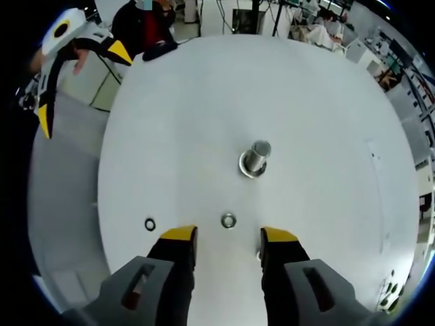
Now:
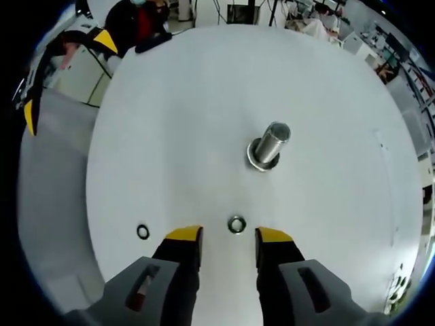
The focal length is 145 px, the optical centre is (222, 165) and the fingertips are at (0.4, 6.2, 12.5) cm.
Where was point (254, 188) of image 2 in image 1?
[244, 192]
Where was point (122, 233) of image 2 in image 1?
[131, 226]
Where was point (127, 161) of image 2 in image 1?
[136, 164]
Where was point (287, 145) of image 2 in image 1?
[270, 158]
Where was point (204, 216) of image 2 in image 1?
[201, 214]
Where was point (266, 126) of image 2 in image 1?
[252, 143]
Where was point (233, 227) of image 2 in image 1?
[225, 223]
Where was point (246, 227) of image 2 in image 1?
[236, 223]
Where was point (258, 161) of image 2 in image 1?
[248, 169]
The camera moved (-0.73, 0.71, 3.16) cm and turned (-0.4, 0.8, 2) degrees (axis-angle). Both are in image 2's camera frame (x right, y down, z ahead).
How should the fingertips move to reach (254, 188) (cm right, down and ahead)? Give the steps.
In image 1: (244, 192)
Lens distortion: small
With the camera's turn undone = (244, 192) rotated by (0.4, -0.8, -2) degrees = (243, 190)
Shift in x = 243 - 254 = -11 px
Pixels from centre = 243 - 222 = 21 px
Depth = (focal length * move right - pixels from centre * move ahead) / shift = (145 * (-0.73) - 21 * 3.16) / (-11) = (-105.85 - 66.36) / (-11) = -172.21 / (-11) = 15.7 cm
Right of the camera ~ 3.6 cm
Down from the camera ~ 2.5 cm
From the fingertips = (right, down, depth) - fingertips = (3.6, 2.5, 15.7) - (0.4, 6.2, 12.5) = (3.2, -3.7, 3.2) cm
Would the fingertips close on that exact spot? no
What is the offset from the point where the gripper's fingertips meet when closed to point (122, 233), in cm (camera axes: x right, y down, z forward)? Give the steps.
In image 1: (131, 226)
Lens distortion: too large to triangulate
Estimated depth ~ 13.5 cm
Right of the camera ~ -12.7 cm
Down from the camera ~ 8.6 cm
From the fingertips = (right, down, depth) - fingertips = (-12.7, 8.6, 13.5) - (0.4, 6.2, 12.5) = (-13.1, 2.4, 1.0) cm
Would the fingertips close on that exact spot? no
